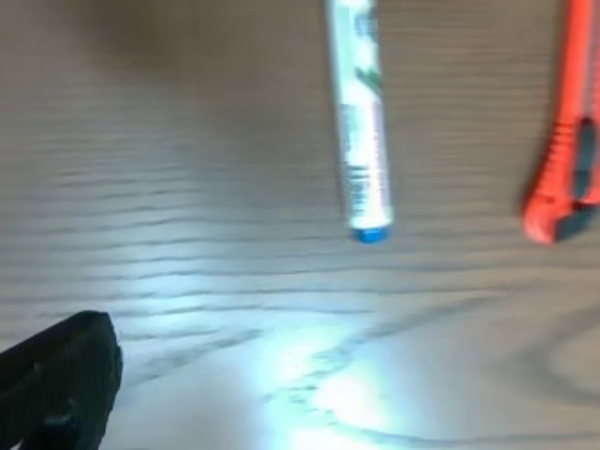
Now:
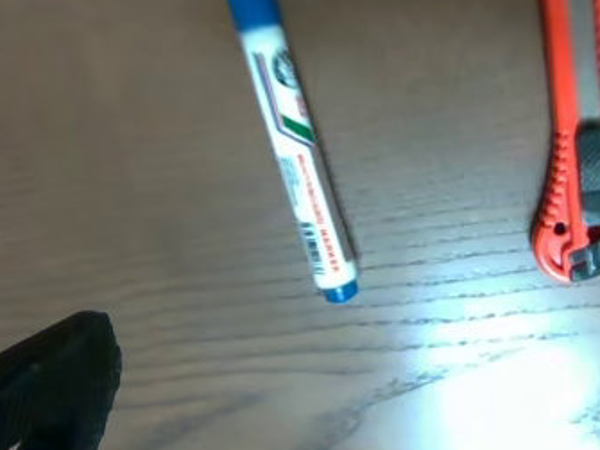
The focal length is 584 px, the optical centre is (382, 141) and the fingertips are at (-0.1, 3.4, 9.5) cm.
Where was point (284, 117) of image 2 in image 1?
[357, 68]
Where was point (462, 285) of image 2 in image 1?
[460, 239]
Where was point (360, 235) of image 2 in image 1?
[395, 184]
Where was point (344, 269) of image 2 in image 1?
[386, 213]
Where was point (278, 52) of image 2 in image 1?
[364, 9]
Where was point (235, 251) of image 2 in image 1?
[270, 186]
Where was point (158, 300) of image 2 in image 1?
[180, 228]
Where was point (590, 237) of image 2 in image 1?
[571, 209]
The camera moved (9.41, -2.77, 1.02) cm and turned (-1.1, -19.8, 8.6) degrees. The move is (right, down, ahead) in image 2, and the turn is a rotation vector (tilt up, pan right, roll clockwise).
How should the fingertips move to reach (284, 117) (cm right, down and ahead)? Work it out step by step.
In image 1: (357, 68)
Lens distortion: small
Without the rotation = (357, 68) rotated by (1.1, 19.8, -8.6) degrees = (551, 42)
Parallax in x = 551 - 284 = 267 px
Pixels from centre = 551 - 382 = 169 px
Depth = (focal length × move right - pixels from centre × move ahead) / parallax = (584 × 9.41 - 169 × 1.02) / 267 = (5495.44 - 172.38) / 267 = 5323.06 / 267 = 19.9 cm
Right of the camera = (x - centre x) × depth / focal length = (284 - 382) × 19.9 / 584 = -3.3 cm
Down from the camera = (y - centre y) × depth / focal length = (117 - 141) × 19.9 / 584 = -0.8 cm
From the fingertips = (right, down, depth) - fingertips = (-3.3, -0.8, 19.9) - (-0.1, 3.4, 9.5) = (-3.2, -4.2, 10.4) cm
Between the fingers? no
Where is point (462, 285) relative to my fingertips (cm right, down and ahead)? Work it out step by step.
In image 1: (460, 239)
Lens distortion: small
Without the rotation = (460, 239) rotated by (1.1, 19.8, -8.6) degrees = (699, 208)
Parallax in x = 699 - 462 = 237 px
Pixels from centre = 699 - 382 = 317 px
Depth = (focal length × move right - pixels from centre × move ahead) / parallax = (584 × 9.41 - 317 × 1.02) / 237 = (5495.44 - 323.34) / 237 = 5172.1 / 237 = 21.8 cm
Right of the camera = (x - centre x) × depth / focal length = (462 - 382) × 21.8 / 584 = 3.0 cm
Down from the camera = (y - centre y) × depth / focal length = (285 - 141) × 21.8 / 584 = 5.4 cm
From the fingertips = (right, down, depth) - fingertips = (3.0, 5.4, 21.8) - (-0.1, 3.4, 9.5) = (3.1, 2.0, 12.3) cm
Between the fingers? no
